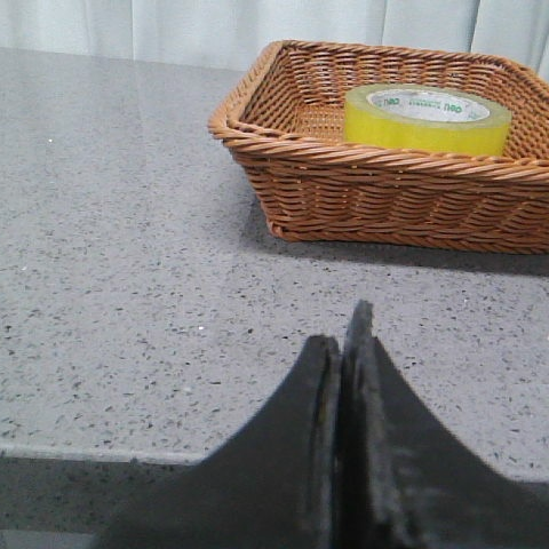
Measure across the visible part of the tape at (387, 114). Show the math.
True span ≈ 10.6 cm
Opposite edges: (344, 111), (509, 125)
Apparent span = √((509 - 344)² + (125 - 111)²) = 166 px
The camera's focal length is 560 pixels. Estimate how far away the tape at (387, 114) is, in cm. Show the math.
Distance = focal length · true span / apparent span = 560 · 10.6 / 166 = 35.8 cm
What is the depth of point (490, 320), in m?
0.272
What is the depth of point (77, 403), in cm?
20.1
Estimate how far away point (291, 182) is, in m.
0.289
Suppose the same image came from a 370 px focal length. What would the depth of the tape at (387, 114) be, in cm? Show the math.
Distance = focal length · true span / apparent span = 370 · 10.6 / 166 = 23.6 cm
